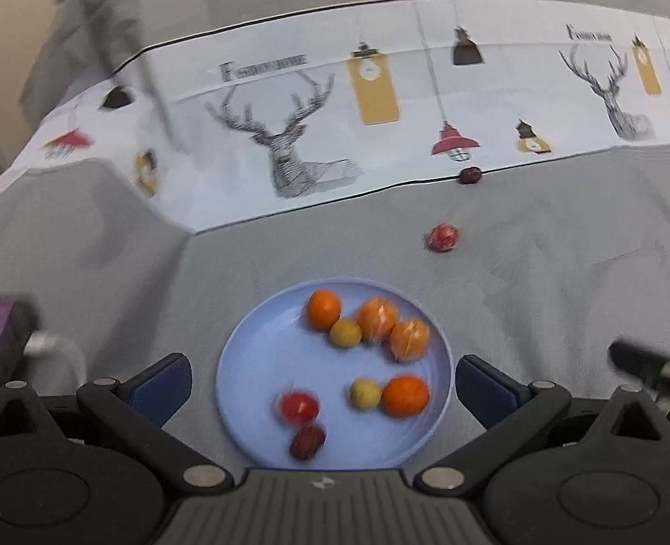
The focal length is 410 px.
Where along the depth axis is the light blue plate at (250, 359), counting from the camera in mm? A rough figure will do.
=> Approximately 354 mm.
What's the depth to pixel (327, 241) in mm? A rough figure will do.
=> 476 mm from the camera.
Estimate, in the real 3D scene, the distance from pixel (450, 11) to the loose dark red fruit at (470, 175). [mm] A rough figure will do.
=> Estimated: 289 mm.
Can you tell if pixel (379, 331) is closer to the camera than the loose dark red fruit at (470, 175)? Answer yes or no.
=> yes
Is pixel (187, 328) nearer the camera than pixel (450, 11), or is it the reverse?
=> Pixel (187, 328) is in front.
